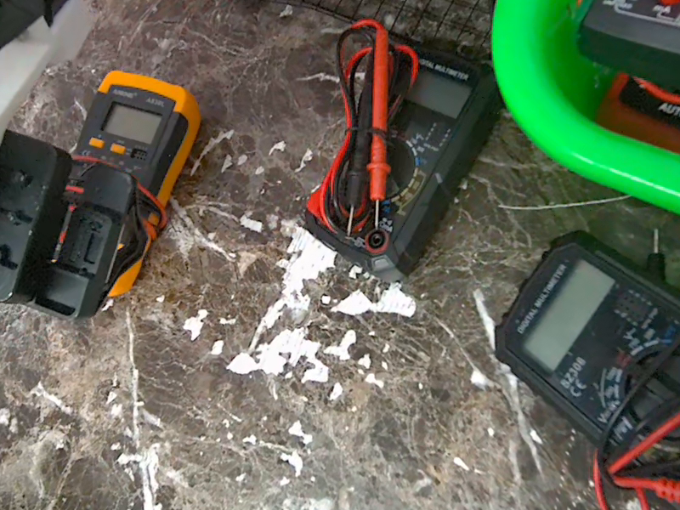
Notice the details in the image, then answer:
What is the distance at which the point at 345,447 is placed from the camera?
0.301 meters

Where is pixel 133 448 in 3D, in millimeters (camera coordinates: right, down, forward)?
(-129, 113, 360)

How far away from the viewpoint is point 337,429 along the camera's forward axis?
307 millimetres

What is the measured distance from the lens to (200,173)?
401 mm

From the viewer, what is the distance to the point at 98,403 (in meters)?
0.382

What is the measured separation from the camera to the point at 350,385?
310 mm

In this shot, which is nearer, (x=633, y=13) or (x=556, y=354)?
(x=633, y=13)

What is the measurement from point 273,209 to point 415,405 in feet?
0.484

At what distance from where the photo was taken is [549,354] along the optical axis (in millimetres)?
241

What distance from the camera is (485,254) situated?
29.9 centimetres

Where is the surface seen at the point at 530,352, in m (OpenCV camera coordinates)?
(0.083, 0.039, 0.247)

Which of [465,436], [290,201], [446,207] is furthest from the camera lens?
[290,201]

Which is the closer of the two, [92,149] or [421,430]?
[421,430]

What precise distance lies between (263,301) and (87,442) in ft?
0.497

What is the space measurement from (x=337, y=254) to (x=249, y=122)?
0.120 m

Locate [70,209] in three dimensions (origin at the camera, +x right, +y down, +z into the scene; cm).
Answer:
(-12.1, -1.9, 25.8)

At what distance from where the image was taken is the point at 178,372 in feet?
1.184

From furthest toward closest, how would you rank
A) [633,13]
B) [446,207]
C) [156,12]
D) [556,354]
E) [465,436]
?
[156,12] > [446,207] > [465,436] > [556,354] > [633,13]

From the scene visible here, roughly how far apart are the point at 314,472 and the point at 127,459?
0.435 feet

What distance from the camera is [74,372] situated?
0.399 m

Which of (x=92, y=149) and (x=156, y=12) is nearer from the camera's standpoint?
(x=92, y=149)

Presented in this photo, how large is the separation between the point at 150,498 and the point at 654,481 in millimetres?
275

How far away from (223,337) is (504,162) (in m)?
0.192
